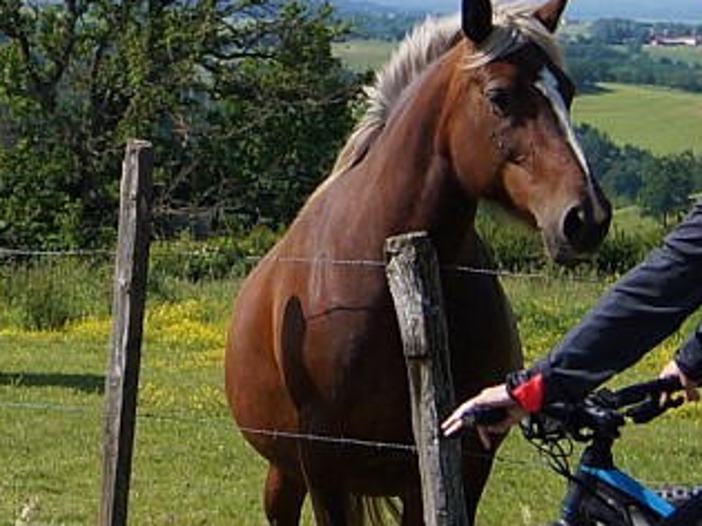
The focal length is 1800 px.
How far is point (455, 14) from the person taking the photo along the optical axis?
679 cm

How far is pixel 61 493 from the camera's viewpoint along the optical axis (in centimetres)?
1308

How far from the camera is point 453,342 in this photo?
6.44 m

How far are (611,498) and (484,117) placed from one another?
7.79 ft

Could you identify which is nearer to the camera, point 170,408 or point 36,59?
point 170,408

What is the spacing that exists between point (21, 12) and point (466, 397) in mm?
38607

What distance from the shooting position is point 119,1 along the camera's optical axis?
143 feet

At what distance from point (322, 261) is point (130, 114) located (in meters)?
35.9

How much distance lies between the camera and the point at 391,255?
608 centimetres

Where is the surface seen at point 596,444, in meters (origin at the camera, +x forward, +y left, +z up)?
(4.08, -0.56, -0.42)

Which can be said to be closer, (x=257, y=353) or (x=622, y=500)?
(x=622, y=500)

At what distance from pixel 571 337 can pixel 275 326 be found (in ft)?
9.98

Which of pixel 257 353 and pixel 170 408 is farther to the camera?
pixel 170 408

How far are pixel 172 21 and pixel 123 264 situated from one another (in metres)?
36.7

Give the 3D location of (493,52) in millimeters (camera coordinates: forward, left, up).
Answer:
(6200, -490, 722)

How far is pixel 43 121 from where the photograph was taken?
42.3 metres

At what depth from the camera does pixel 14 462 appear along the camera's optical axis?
46.6ft

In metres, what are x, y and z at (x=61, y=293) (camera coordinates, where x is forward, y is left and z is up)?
(24.22, 3.88, -0.41)

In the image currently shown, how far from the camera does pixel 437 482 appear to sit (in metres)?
6.03

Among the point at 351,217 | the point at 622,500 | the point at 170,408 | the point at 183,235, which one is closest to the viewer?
the point at 622,500

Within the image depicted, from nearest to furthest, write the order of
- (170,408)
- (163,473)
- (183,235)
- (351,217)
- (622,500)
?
(622,500) < (351,217) < (163,473) < (170,408) < (183,235)

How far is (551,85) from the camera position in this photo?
20.1 feet

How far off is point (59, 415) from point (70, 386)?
167 cm
